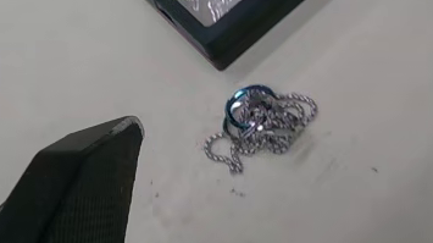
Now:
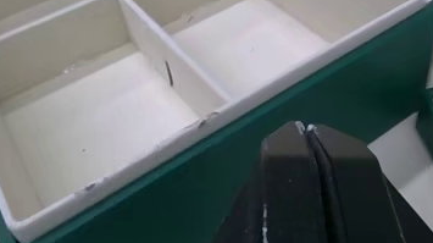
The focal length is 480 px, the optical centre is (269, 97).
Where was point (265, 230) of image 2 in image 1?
on the gripper
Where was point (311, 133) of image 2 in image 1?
on the gripper
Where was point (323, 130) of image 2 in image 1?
on the gripper
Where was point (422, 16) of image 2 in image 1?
out of view
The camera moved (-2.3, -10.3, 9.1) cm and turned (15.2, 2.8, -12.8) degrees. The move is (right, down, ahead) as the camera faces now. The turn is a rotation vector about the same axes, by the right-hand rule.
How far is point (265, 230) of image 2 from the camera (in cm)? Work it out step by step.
In image 1: it moves with the camera, so can't triangulate
Depth by eye ~ 6.2 cm
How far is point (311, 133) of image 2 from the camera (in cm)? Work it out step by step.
In image 1: it moves with the camera, so can't triangulate
Depth by eye ~ 8.6 cm
